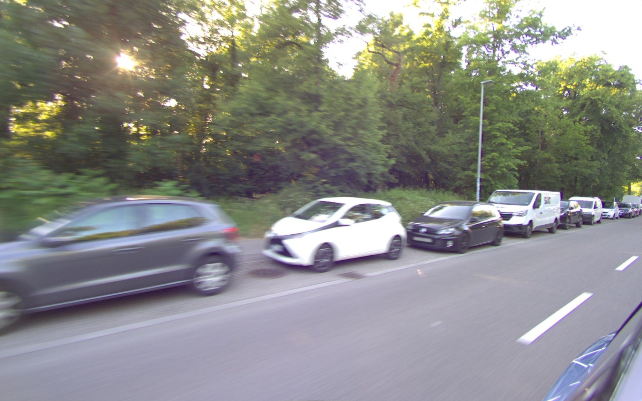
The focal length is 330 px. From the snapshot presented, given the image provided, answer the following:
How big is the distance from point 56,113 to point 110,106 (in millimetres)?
2377

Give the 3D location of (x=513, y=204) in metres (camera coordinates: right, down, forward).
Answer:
(8.17, 0.29, 13.76)

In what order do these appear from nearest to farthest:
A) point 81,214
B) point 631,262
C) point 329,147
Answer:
point 81,214 < point 631,262 < point 329,147

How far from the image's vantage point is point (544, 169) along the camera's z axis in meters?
32.3

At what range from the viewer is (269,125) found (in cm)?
1185

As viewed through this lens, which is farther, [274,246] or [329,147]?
[329,147]

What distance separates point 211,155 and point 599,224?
25211 millimetres

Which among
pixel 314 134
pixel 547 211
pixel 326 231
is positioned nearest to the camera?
pixel 326 231

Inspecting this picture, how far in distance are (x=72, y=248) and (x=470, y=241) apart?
30.6ft

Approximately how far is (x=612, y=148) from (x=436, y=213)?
3906 cm

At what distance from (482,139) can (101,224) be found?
20.8m

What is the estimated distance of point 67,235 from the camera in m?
3.96

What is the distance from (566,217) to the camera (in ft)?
58.3

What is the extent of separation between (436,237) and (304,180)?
5603 millimetres

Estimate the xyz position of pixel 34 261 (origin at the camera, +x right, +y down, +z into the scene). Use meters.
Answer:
(-3.16, 0.69, 3.71)

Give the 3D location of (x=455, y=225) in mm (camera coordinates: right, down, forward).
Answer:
(3931, 780, 9391)

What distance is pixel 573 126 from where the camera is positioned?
96.6 feet

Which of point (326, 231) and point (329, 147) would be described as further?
point (329, 147)

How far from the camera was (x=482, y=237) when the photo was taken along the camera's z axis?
1015cm

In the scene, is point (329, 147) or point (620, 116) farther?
point (620, 116)

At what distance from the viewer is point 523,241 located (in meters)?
12.0

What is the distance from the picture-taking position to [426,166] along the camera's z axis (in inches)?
1087

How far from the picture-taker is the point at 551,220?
1504cm
